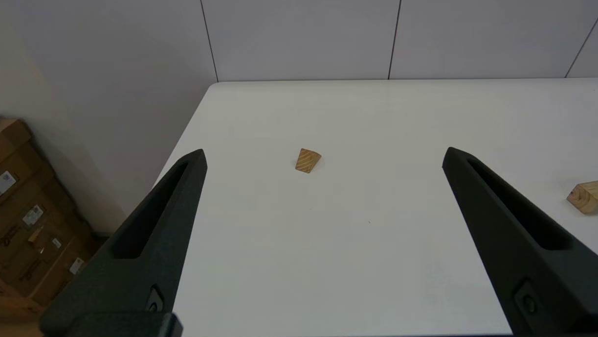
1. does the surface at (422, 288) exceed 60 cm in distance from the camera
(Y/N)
N
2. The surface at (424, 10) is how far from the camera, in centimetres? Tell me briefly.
Relative to the camera, the surface at (424, 10) sits at a depth of 62.9 cm.
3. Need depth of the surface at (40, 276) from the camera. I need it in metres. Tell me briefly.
The camera is separated from the surface at (40, 276) by 1.010 m.
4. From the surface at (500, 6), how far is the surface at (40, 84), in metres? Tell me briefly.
The surface at (40, 84) lies at a distance from the surface at (500, 6) of about 1.100 m.
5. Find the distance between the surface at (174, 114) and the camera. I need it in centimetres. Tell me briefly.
Seen from the camera, the surface at (174, 114) lies at a depth of 81.2 cm.
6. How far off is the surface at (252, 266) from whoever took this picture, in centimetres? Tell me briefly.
The depth of the surface at (252, 266) is 36.7 cm.
